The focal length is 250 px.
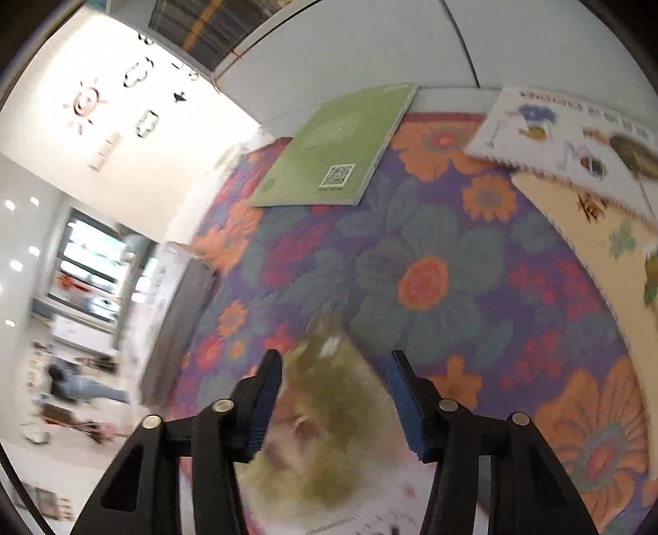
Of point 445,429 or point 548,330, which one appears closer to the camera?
point 445,429

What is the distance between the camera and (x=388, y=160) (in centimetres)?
19.9

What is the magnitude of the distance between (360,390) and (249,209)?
260mm

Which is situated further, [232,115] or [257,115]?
[232,115]

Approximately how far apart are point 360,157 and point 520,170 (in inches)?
5.58

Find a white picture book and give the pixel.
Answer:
(568, 136)

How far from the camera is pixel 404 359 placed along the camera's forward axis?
0.105m

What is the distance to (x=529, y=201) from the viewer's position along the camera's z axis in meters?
0.118

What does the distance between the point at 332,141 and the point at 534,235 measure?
0.228 meters

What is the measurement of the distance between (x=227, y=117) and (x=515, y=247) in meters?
1.758

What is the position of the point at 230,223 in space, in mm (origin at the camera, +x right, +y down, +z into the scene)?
(-140, -93, 322)

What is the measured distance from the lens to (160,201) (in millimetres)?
1207

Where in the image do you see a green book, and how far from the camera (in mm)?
[337,152], 234 mm

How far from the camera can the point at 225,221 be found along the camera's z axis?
1.097ft

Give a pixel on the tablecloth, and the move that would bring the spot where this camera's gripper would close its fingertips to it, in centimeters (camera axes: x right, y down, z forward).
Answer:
(432, 268), offset (6.0, -5.0, 1.7)

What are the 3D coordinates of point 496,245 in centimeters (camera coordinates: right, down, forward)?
(9.8, -2.6, 12.5)

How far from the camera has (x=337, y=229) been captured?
0.662 feet

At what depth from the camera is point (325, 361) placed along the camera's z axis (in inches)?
6.53

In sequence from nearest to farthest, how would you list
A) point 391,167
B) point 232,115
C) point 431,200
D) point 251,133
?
point 431,200, point 391,167, point 251,133, point 232,115

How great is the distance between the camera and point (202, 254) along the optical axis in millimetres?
345
